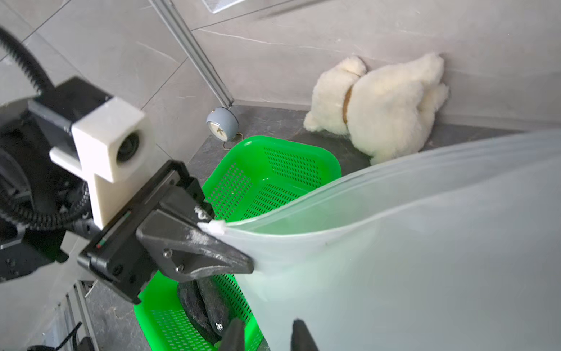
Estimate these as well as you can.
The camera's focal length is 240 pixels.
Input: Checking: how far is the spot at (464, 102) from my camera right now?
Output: The spot at (464, 102) sits about 16.4 inches away.
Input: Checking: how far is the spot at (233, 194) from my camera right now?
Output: The spot at (233, 194) sits about 20.3 inches away.
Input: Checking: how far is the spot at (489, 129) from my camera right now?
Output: The spot at (489, 129) sits about 15.5 inches away.
